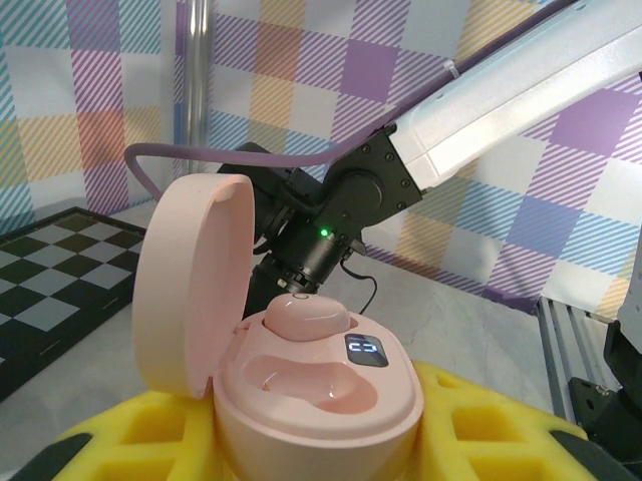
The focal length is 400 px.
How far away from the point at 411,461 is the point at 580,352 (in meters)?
0.626

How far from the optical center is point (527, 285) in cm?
69.2

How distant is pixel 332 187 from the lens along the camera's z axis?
0.289m

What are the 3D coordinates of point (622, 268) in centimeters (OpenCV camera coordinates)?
(49.3, 4.2, 62.5)

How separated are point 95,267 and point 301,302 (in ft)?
1.500

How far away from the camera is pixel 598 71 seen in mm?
238

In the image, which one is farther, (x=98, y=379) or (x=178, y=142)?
(x=178, y=142)

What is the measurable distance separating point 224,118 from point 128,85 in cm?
19.6

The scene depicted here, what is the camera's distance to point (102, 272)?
1.516ft

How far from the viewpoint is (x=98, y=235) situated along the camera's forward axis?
52.8cm

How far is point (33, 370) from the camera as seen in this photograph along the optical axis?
36.2cm

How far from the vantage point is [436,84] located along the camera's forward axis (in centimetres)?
28.0

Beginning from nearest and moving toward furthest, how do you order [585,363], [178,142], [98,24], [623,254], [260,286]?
[260,286] < [585,363] < [98,24] < [623,254] < [178,142]

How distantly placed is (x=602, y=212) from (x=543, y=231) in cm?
8.6

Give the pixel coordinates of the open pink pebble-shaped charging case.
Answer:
(311, 401)

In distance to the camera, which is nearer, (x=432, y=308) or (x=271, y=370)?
(x=271, y=370)

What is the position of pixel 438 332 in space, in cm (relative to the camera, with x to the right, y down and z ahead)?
(17.1, 12.6, 54.6)

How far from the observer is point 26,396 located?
34.8 cm
